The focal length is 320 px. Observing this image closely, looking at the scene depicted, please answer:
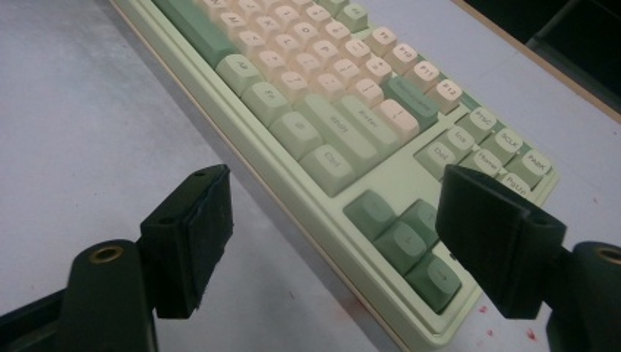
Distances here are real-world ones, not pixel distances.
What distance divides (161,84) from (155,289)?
14.5 centimetres

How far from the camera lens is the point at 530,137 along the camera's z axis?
0.893 ft

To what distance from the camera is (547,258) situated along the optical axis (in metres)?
0.067

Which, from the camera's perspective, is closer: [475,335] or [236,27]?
[475,335]

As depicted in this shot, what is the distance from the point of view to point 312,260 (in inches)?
5.83

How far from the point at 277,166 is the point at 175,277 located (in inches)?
3.39

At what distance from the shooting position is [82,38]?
18.2 centimetres

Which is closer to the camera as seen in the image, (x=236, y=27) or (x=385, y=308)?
(x=385, y=308)

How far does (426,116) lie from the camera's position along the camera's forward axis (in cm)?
18.1

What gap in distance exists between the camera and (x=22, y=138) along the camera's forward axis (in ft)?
0.456

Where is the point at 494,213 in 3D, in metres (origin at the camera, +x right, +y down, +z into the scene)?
(0.044, 0.009, 0.076)

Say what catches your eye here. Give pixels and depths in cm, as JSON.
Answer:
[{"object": "keyboard", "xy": [330, 110], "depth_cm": 16.5}]

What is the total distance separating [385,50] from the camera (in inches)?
8.27

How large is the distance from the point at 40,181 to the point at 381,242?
14.5cm

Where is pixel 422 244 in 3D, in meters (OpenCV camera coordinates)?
(0.048, 0.029, 0.136)

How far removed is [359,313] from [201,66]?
14.5 cm

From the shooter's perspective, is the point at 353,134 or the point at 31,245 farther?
the point at 353,134

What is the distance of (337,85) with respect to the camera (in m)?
0.177
